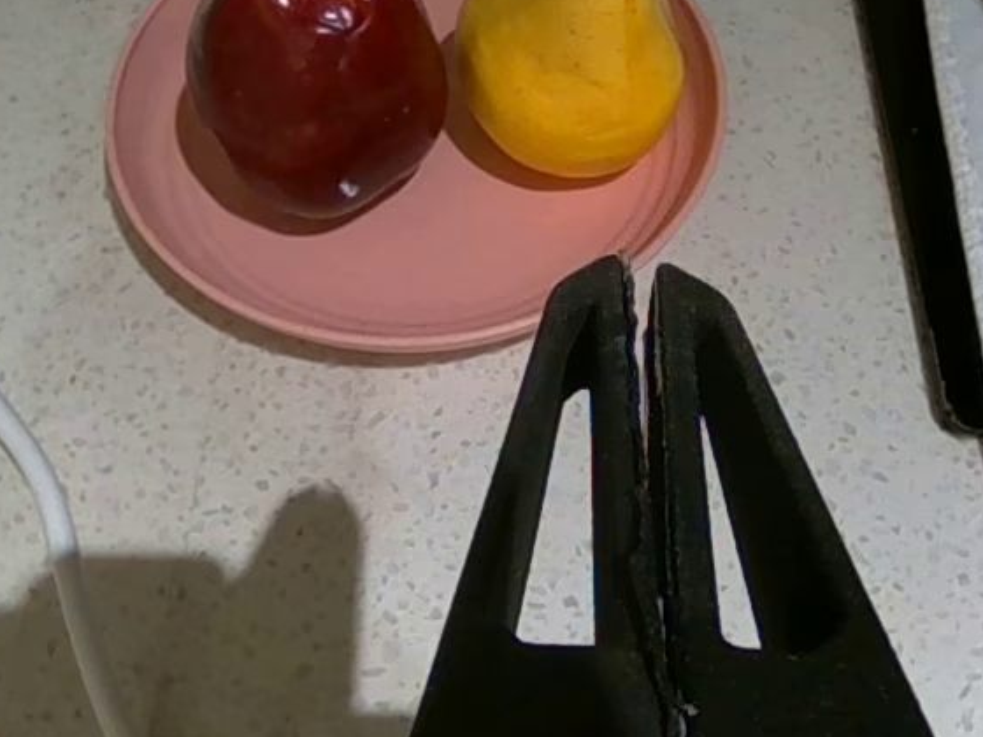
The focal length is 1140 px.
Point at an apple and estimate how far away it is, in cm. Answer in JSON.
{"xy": [311, 55], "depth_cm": 30.3}
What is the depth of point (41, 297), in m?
0.34
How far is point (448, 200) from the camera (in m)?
0.35
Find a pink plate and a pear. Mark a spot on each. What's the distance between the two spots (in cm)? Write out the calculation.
Pink plate: at (420, 279), depth ≈ 33.9 cm
Pear: at (569, 55), depth ≈ 32.1 cm
Difference in the image plane ≈ 7.6 cm
Depth difference = 33.9 − 32.1 = 1.8 cm
Straight-line distance = √(difference in the image plane² + depth difference²) = √(7.6² + 1.8²) = 7.8 cm
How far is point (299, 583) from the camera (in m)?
0.29
